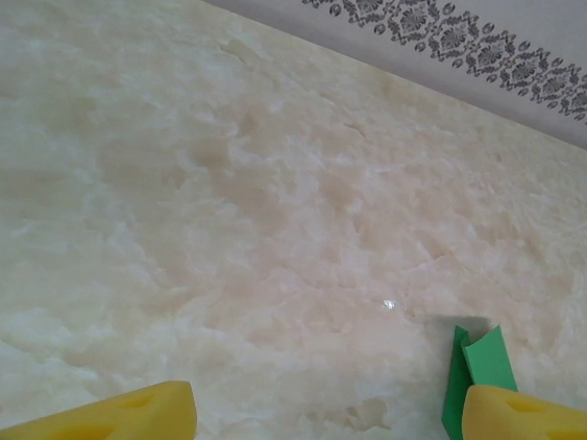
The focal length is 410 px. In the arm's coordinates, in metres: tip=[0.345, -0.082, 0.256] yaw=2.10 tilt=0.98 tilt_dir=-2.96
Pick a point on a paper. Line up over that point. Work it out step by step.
Paper: pixel (487, 360)
Going straight down, the gripper lands at: (173, 432)
Gap right in the image ≈ 0.285 m
Gap up in the image ≈ 0.071 m
Image right, in the arm's axes = (cos(yaw), sin(yaw)) = (cos(2.10), sin(2.10)) = (-0.505, 0.863)
Image up, in the arm's axes = (-sin(yaw), cos(yaw)) = (-0.863, -0.505)
Move = gap right × image right + gap up × image up = 0.285 × (-0.505, 0.863) + 0.071 × (-0.863, -0.505) = (-0.205, 0.210) m
New position = tip + move = (0.345, -0.082) + (-0.205, 0.210) = (0.140, 0.128) m
Length of the move = √((-0.205)² + 0.210²) = 0.293 m
Already lined up (within 0.02 m)? 0.293 ≥ 0.02, so no
